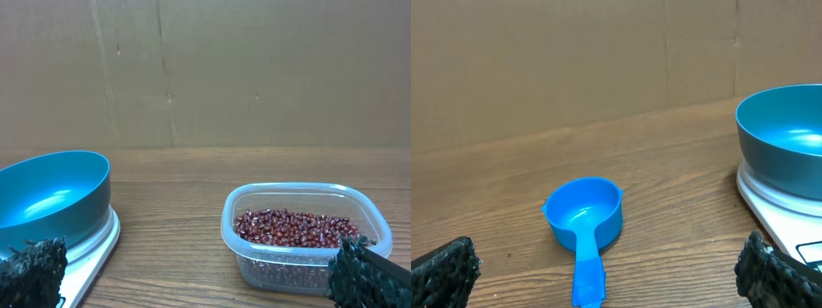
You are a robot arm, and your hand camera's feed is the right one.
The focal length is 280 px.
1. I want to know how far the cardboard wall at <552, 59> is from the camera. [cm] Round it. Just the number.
56
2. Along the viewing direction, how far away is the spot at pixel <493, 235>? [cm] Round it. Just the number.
35
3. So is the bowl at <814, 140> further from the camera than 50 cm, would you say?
No.
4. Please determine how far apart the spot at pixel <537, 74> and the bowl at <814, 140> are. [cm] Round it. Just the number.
49
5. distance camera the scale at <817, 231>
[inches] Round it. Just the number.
10
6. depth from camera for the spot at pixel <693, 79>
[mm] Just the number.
604
